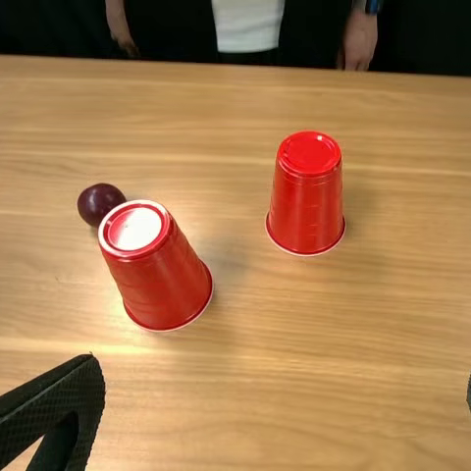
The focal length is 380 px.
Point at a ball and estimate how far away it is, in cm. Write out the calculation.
Location: (100, 204)
Edge pixels: (80, 217), (115, 186)
Size in pixels = sqrt((115 - 80)^2 + (217 - 186)^2) = 47 px
Real size: about 5.3 cm
Distance from the camera = focal length * real size / size in pixels = 380 * 5.3 / 47 = 42.9 cm
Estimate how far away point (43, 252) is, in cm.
44.3
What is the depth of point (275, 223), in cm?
43.0
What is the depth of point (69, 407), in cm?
8.1
